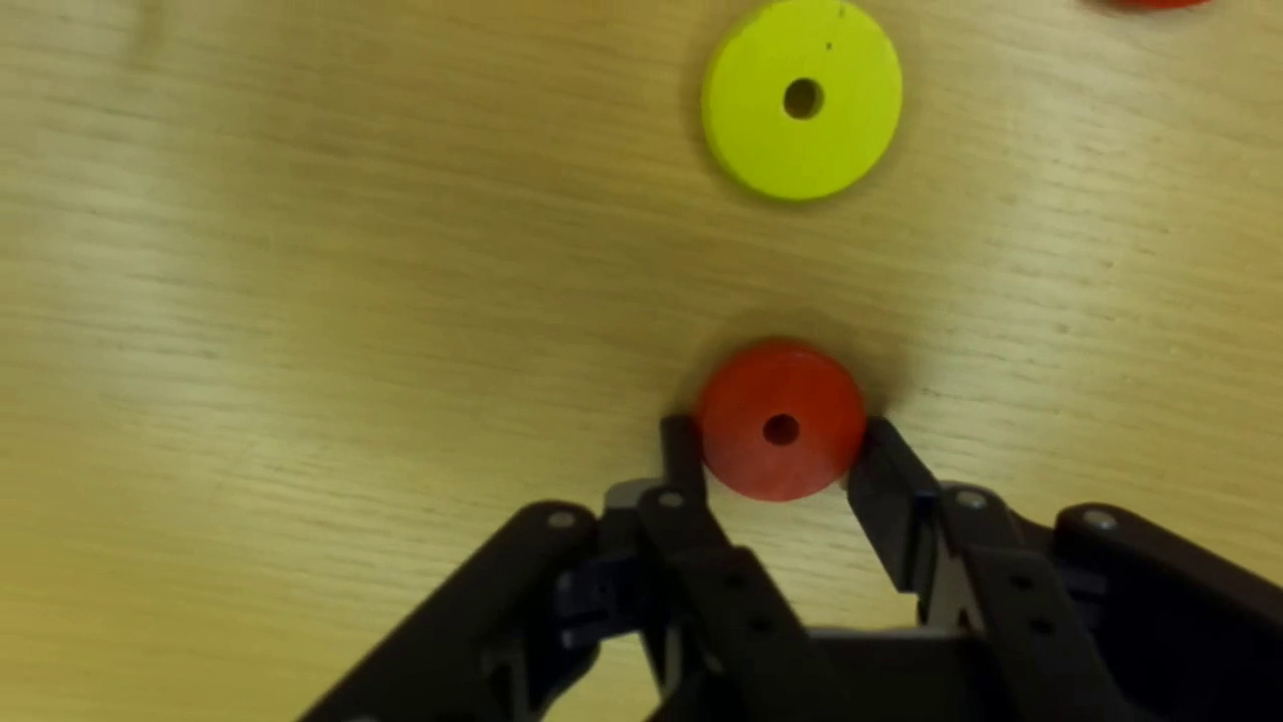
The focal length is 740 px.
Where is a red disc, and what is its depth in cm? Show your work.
Location: (782, 419)
Opposite edges: (703, 436), (863, 404)
Size in the image = sqrt((863 - 703)^2 + (436 - 404)^2) = 163 px
True size: about 3.5 cm
Depth = focal length * true size / size in the image = 740 * 3.5 / 163 = 15.9 cm
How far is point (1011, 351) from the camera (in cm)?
16.3
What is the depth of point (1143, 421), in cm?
16.8
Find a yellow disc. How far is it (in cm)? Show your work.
Location: (804, 86)
Opposite edges: (703, 100), (901, 100)
Size in the image = 901 - 703 = 198 px
True size: about 3.6 cm
Depth = focal length * true size / size in the image = 740 * 3.6 / 198 = 13.5 cm
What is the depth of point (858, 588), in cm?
18.7
